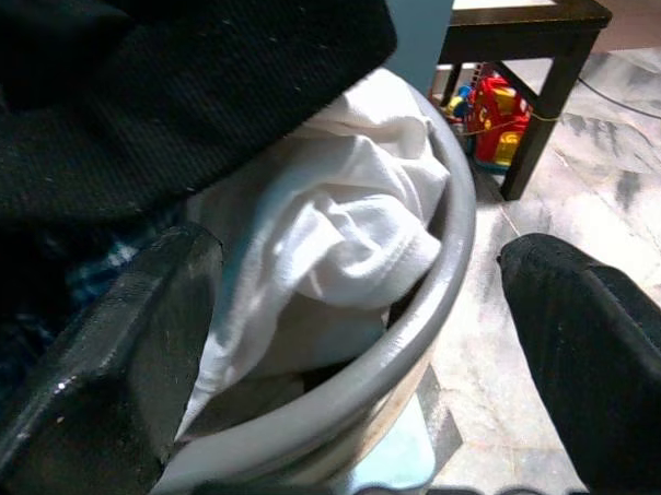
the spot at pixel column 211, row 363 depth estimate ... 129 mm
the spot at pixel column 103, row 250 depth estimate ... 102 mm
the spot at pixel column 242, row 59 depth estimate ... 95 mm
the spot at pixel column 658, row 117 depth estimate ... 1242 mm
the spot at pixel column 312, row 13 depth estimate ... 96 mm
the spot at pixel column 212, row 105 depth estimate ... 97 mm
